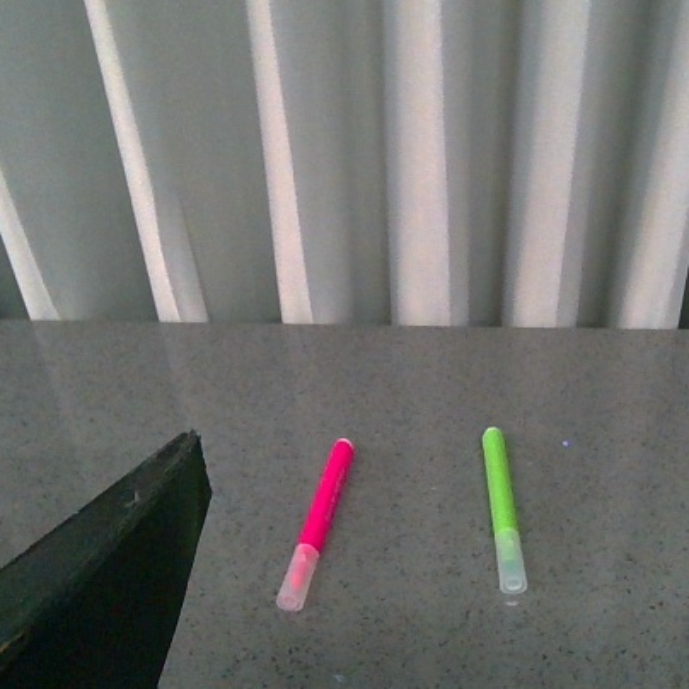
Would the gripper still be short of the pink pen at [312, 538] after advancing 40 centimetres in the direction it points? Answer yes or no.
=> No.
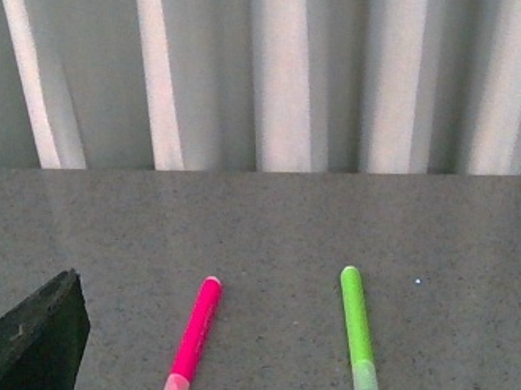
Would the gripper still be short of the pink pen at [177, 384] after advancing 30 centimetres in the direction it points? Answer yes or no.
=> No.
